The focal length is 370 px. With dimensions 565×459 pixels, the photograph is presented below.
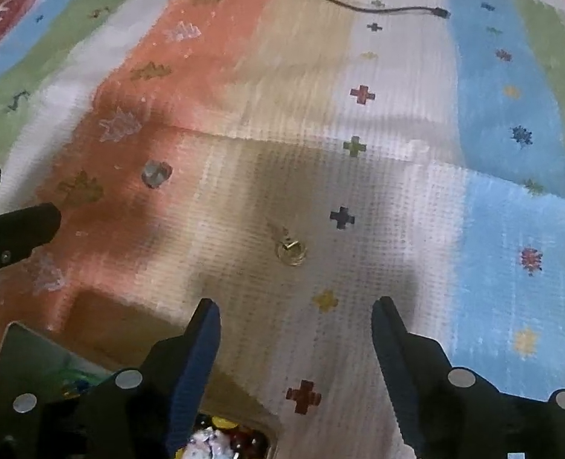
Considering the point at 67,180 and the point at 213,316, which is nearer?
the point at 213,316

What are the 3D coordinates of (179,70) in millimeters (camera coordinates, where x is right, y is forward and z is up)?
(-94, 303, 141)

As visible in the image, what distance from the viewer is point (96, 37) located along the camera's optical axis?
33.4 centimetres

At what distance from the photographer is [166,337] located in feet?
0.680

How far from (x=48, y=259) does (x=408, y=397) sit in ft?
0.781

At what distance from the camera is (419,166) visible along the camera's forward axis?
0.248 metres

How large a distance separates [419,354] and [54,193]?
0.271m

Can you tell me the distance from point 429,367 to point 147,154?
24.6 cm

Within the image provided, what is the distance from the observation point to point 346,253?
0.747 feet

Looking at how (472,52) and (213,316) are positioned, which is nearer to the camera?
(213,316)

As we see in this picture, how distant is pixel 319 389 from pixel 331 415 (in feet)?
0.053

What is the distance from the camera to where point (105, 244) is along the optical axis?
23.1 centimetres

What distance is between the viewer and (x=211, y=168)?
0.847 ft

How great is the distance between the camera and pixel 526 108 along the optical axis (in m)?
0.277

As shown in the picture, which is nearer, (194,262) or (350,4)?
(194,262)

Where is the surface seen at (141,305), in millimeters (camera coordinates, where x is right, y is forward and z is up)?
(-87, 215, -47)

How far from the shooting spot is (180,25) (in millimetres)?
334
